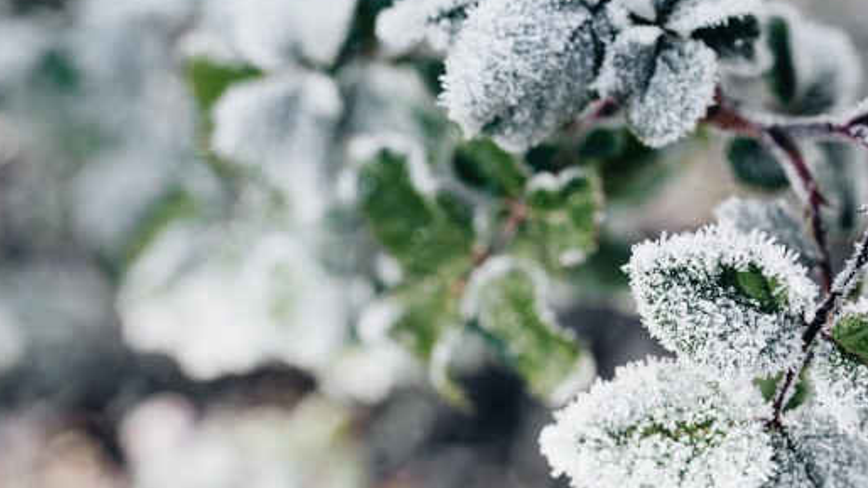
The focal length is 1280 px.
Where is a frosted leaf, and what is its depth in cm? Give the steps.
Location: (662, 444)
Endpoints: (539, 438), (769, 451)
Apparent size = √((769 - 539)² + (451 - 438)²) = 230 px
Actual size ≈ 2.9 cm
Distance = focal length × actual size / apparent size = 1280 × 2.9 / 230 = 16.1 cm
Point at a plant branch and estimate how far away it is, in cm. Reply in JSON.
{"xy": [838, 292], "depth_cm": 16.5}
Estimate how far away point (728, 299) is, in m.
0.164
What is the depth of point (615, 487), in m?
0.159
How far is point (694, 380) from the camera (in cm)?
16.6
